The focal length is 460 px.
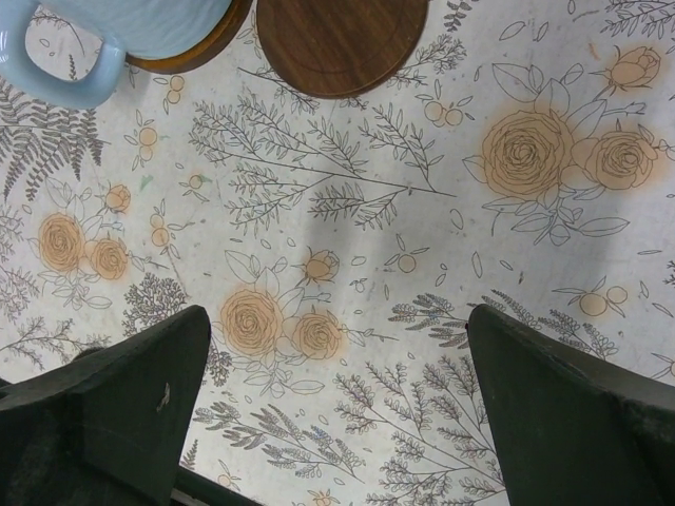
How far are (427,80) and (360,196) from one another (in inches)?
2.60

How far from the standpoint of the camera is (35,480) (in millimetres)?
65

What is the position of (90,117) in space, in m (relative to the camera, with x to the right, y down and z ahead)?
(-0.156, -0.085, 0.288)

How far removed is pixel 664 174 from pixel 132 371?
222 mm

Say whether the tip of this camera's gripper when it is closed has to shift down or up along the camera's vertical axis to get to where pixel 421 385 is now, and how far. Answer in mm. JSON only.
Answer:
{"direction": "down", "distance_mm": 50}

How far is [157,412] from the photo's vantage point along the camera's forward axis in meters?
0.107

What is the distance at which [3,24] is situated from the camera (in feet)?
0.628

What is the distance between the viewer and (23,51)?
199 millimetres

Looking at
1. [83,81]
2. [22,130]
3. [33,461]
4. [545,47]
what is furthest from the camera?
[22,130]

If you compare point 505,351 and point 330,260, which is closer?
point 505,351

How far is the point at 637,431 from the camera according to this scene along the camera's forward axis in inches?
2.51

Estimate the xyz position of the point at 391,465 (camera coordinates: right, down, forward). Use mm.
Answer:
(30, 116, 247)

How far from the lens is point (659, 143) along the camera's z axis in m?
0.198

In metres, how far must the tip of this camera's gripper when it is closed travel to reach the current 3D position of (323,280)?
0.101

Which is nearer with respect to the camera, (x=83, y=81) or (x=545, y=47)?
(x=545, y=47)

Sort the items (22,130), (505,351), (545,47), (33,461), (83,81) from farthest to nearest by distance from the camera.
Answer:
1. (22,130)
2. (83,81)
3. (545,47)
4. (505,351)
5. (33,461)

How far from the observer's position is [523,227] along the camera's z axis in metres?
0.218

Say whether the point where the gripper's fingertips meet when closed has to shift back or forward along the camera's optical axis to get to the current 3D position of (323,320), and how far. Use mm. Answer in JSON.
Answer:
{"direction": "forward", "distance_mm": 103}

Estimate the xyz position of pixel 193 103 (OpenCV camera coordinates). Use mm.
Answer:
(-83, -86, 265)

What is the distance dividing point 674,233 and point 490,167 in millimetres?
85

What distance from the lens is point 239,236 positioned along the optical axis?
0.863 feet

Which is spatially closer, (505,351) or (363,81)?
(505,351)

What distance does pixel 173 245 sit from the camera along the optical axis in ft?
0.908

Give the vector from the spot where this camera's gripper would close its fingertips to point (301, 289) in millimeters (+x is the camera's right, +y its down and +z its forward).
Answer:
(-21, 0, 105)

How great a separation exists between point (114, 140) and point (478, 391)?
0.258m

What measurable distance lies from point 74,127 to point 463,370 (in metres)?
0.279

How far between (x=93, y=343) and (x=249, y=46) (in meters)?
0.214
